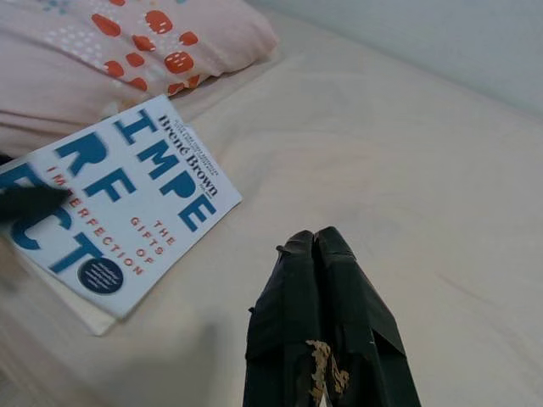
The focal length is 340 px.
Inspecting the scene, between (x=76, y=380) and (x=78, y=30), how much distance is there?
1.210 ft

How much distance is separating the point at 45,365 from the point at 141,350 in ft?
0.229

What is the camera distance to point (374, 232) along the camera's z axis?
1.232 feet

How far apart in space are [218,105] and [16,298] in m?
0.358

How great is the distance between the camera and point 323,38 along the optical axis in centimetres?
82.3

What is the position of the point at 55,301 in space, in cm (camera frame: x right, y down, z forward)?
(-17.3, 8.2, 27.6)

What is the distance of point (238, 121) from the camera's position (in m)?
0.501

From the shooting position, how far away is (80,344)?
258 mm

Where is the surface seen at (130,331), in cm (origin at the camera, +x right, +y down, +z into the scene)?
(-11.0, 10.2, 26.7)

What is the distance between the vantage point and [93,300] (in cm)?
27.4

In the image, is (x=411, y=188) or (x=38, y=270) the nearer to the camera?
(x=38, y=270)

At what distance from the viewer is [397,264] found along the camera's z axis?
1.141 ft

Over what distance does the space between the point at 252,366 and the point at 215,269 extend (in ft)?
0.837

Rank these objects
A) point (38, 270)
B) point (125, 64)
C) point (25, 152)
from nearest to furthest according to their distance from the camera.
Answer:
point (38, 270) → point (25, 152) → point (125, 64)

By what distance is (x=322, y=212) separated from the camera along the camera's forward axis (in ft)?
1.268

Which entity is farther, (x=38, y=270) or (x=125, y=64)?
(x=125, y=64)

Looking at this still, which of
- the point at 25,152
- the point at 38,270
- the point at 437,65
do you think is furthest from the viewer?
the point at 437,65

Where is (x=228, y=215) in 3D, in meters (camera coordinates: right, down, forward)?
(-0.045, 0.017, 0.362)

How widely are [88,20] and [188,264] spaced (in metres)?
0.321

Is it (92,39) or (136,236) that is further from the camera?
(92,39)

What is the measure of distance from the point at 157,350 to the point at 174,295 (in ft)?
0.150

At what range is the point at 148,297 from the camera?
0.287 m

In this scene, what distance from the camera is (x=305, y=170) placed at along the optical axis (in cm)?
43.8
